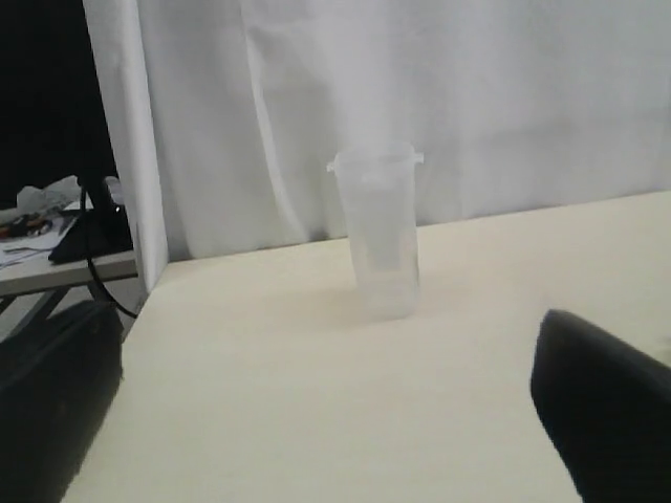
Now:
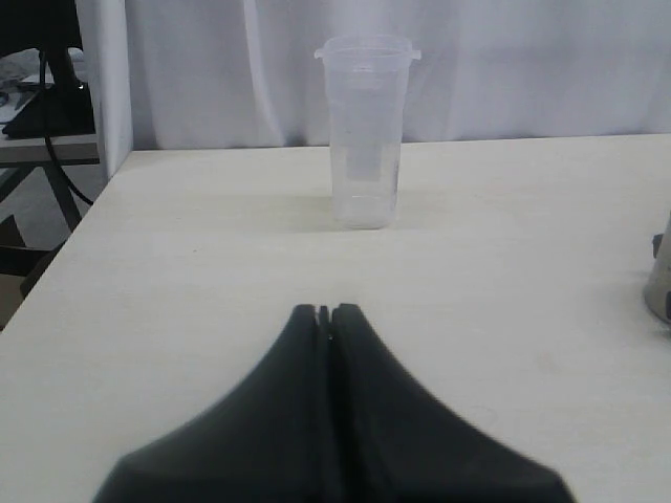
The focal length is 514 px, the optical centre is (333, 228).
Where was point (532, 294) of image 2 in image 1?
hidden
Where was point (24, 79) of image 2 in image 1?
[66, 206]
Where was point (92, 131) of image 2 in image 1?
[130, 248]
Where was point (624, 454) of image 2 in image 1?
out of view
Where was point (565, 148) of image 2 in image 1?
[576, 214]
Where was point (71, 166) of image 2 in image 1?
[112, 281]
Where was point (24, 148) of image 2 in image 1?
[69, 271]
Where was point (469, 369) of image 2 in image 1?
[511, 458]
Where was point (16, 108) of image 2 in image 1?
[59, 234]
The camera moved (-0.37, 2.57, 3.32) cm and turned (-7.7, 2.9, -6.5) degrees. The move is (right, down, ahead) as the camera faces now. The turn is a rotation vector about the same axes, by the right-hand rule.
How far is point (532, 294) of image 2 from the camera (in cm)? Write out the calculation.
Match in image 1: hidden, so can't triangulate
Estimated depth ≈ 42.4 cm
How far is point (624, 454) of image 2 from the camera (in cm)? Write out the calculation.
Match in image 1: out of view, so can't triangulate
Estimated depth ≈ 30.2 cm
